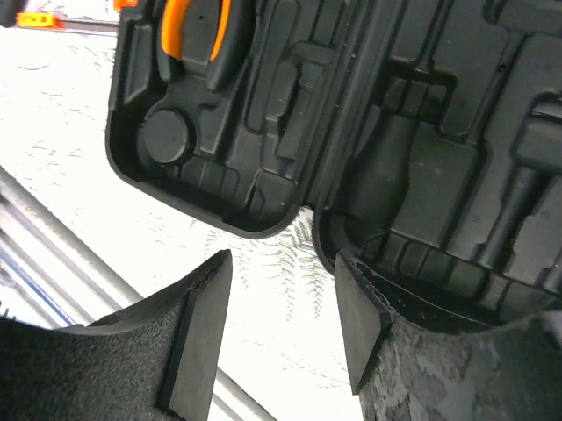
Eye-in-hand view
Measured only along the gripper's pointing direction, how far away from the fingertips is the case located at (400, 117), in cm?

Looks like 7.5 cm.

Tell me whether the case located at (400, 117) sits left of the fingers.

no

